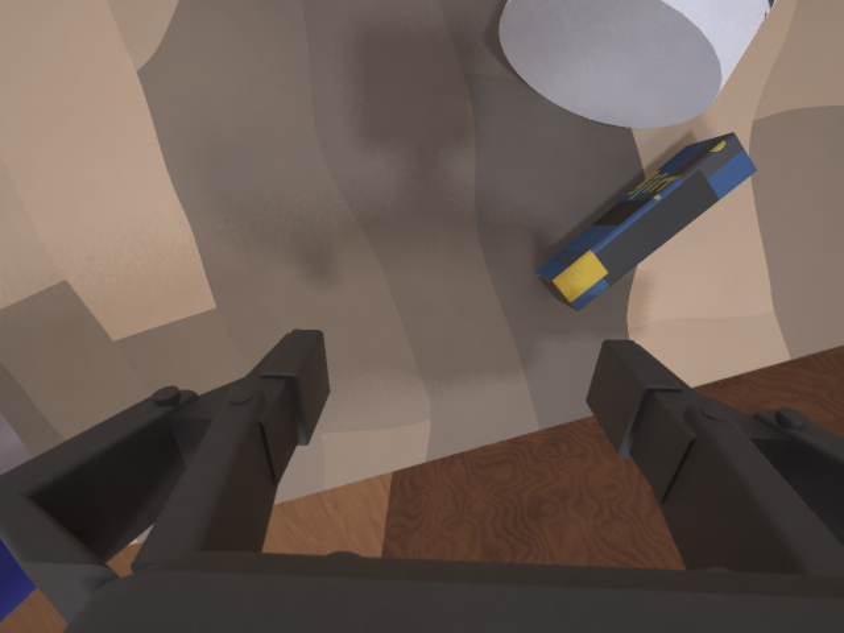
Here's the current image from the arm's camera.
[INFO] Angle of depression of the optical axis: 75°
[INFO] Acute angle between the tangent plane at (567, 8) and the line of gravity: 0°
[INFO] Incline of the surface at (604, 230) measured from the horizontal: 89°
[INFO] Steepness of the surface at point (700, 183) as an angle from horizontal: 0°
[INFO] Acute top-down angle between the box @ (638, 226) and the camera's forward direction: 46°
